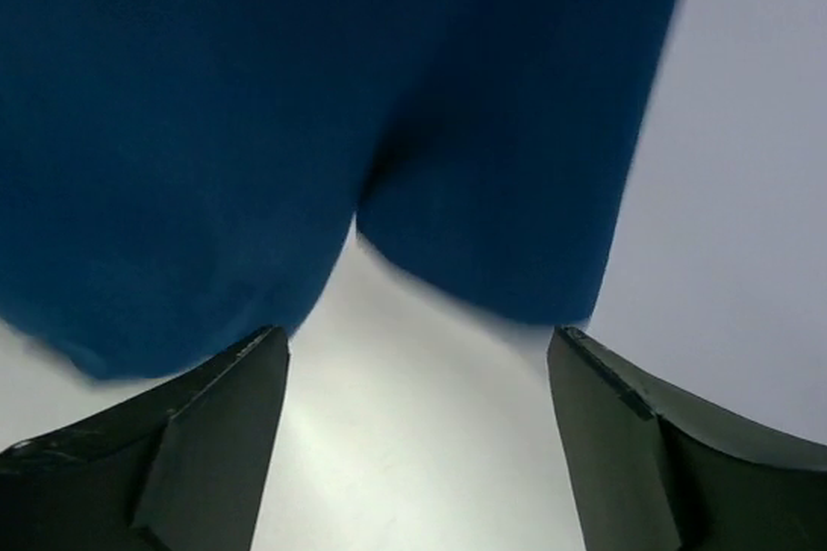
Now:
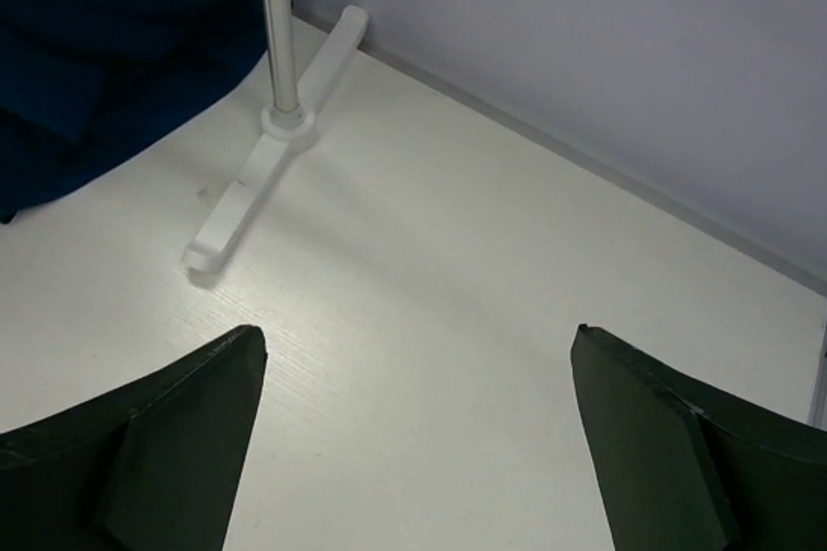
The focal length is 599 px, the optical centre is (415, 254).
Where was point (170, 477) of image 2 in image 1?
on the gripper
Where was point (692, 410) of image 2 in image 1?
on the gripper
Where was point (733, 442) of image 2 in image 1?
on the gripper
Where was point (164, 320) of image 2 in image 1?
[30, 383]
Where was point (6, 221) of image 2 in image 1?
out of view
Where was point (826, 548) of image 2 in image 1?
on the gripper
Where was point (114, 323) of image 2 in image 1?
out of view
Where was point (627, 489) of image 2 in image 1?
on the gripper
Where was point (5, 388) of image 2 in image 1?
out of view
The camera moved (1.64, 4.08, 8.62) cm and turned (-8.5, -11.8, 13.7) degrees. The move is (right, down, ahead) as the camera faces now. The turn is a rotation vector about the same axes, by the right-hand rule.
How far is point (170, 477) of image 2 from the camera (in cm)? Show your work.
Match in image 1: it moves with the camera, so can't triangulate
Depth ≈ 9.5 cm
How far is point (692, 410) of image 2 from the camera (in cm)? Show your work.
Match in image 1: it moves with the camera, so can't triangulate
Depth ≈ 8.7 cm
